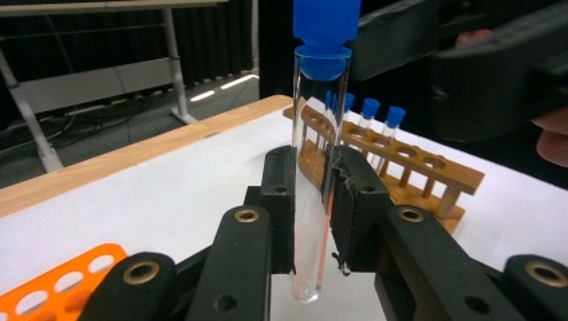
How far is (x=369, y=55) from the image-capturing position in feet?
0.423

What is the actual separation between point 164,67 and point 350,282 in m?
1.759

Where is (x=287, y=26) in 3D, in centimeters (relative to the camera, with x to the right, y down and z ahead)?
(1.5, -63.6, 136.5)

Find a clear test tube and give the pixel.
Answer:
(315, 174)

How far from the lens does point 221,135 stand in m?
0.502

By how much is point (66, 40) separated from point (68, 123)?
1.565 feet

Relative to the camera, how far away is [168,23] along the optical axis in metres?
1.579

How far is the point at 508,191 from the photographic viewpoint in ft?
1.319

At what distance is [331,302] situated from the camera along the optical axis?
0.260m

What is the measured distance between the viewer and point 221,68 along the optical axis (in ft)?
8.307

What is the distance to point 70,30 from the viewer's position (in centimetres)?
158.3

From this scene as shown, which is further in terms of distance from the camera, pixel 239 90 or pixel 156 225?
pixel 239 90

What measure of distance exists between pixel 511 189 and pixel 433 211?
16.3 centimetres

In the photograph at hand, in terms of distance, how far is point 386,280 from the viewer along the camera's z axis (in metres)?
0.073

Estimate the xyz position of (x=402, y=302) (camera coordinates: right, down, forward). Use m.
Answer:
(0.027, 0.032, 0.065)

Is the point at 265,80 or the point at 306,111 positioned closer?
the point at 306,111

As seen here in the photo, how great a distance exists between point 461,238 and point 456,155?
19.4 centimetres

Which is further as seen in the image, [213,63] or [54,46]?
[213,63]
